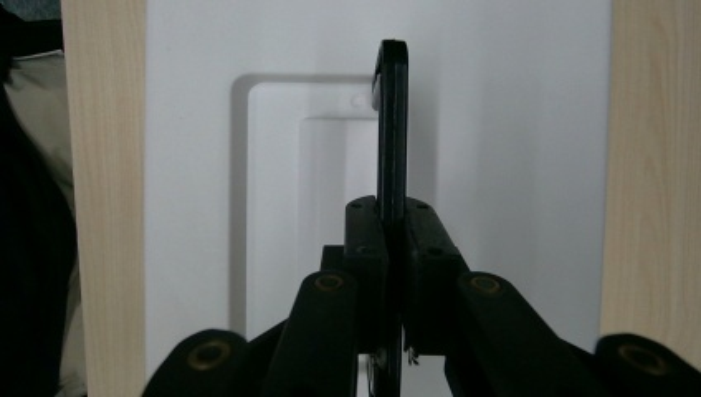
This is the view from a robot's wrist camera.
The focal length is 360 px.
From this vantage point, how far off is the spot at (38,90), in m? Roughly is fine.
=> 0.35 m
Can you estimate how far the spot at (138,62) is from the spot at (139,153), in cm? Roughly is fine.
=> 7 cm
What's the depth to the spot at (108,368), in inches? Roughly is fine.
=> 12 in
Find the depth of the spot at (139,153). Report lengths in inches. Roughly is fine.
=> 11 in
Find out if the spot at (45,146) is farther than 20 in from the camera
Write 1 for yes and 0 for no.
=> 0
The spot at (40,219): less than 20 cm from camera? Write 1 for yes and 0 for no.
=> 0
